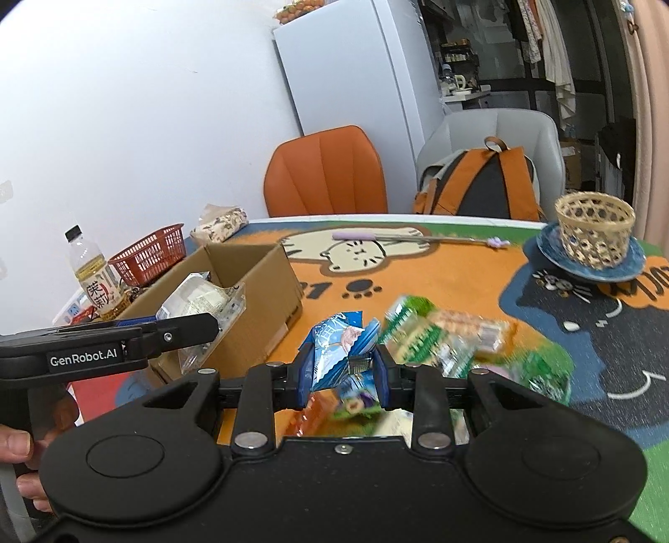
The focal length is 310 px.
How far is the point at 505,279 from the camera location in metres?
0.355

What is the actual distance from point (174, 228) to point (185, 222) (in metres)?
0.259

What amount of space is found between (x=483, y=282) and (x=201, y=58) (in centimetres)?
114.9

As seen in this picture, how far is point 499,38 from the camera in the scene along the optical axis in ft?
6.918

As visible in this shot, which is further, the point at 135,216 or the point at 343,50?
the point at 343,50

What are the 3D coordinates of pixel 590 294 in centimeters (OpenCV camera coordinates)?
(29.2, 2.3, 28.4)

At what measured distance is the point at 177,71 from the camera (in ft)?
2.551

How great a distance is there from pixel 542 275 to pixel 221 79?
1.173 m

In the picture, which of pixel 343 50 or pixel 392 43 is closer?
pixel 392 43

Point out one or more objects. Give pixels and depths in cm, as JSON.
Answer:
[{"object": "blue snack bag", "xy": [341, 345], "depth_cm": 13.7}]

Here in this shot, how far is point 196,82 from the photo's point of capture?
0.852 m

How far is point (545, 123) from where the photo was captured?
2.044 feet

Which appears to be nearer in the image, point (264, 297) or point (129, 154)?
point (264, 297)

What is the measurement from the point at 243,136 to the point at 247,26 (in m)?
0.524

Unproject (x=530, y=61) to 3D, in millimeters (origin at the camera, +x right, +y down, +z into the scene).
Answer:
(1399, -1602, 1607)

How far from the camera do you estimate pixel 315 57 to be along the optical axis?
1.030 metres

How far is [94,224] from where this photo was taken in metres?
0.667

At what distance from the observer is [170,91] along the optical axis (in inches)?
30.90
